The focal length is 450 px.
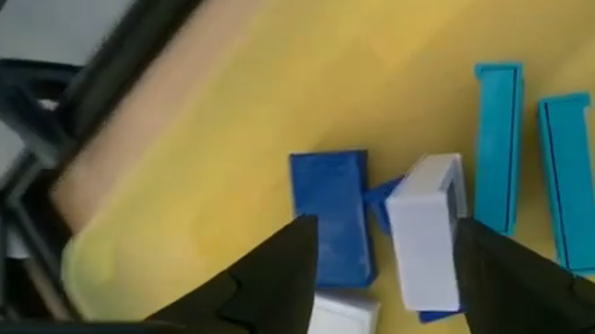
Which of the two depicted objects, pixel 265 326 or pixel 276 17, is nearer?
pixel 265 326

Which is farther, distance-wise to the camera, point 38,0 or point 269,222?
point 38,0

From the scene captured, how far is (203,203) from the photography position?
0.25 meters

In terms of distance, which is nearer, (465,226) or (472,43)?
(465,226)

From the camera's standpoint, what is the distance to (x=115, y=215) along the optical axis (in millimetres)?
224

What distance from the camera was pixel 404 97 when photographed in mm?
200

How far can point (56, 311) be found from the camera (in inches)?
11.87

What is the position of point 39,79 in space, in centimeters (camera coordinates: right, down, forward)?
(-15.6, -5.4, 28.8)

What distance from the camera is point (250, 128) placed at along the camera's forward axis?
9.32 inches

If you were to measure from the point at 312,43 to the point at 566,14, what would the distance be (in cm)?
11.1

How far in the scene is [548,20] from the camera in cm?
17.1

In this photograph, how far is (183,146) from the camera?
25.6 centimetres

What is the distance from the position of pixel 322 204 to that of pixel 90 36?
1.46 meters

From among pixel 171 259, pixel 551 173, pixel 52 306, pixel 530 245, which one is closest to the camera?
pixel 551 173

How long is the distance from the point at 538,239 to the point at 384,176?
0.234 ft

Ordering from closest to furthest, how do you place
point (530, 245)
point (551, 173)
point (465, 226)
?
point (465, 226)
point (551, 173)
point (530, 245)

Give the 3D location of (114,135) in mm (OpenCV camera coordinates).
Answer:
(-108, -19, 279)

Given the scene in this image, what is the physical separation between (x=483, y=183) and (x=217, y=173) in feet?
0.47

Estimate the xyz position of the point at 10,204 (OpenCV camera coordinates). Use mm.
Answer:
(-179, 23, 299)

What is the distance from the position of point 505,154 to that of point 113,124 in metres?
0.22

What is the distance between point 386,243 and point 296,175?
0.173 feet

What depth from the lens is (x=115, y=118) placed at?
0.910 ft

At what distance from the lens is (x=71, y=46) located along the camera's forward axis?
4.858 ft
